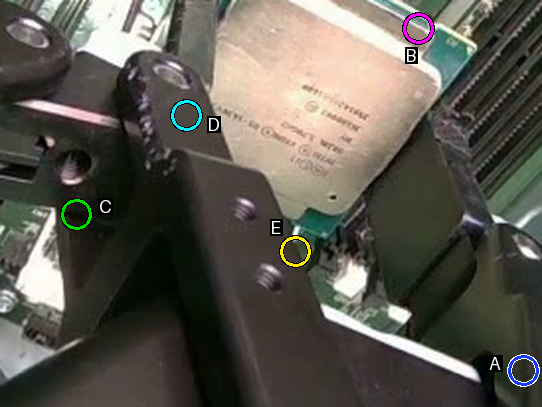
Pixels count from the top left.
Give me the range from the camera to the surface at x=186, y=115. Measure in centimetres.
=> approximately 10.4 centimeters
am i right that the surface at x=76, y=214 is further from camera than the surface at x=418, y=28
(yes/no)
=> no
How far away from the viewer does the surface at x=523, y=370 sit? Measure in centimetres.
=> approximately 9.2 centimeters
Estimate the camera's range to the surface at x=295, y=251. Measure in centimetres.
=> approximately 8.6 centimeters
